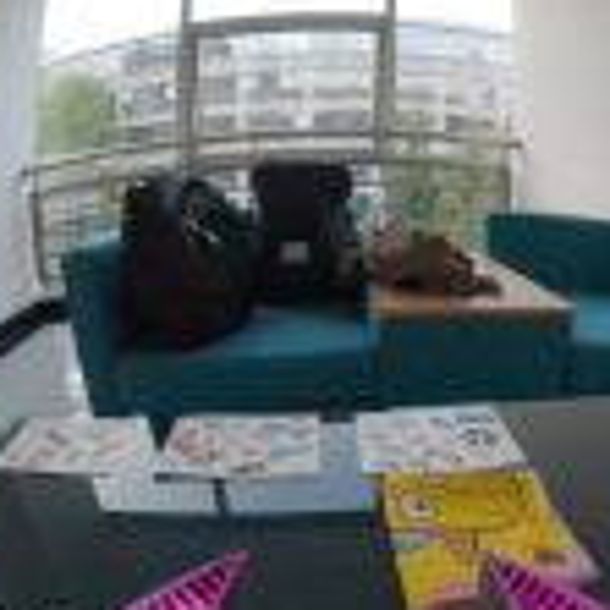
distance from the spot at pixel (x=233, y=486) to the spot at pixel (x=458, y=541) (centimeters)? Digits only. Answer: 26.3
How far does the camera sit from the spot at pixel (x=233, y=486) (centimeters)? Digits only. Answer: 52.1
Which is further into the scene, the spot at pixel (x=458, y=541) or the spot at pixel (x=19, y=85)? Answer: spot at pixel (x=19, y=85)
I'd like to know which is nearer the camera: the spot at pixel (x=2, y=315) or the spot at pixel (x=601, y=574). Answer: spot at pixel (x=601, y=574)
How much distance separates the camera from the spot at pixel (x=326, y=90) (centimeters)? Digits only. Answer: 284.6
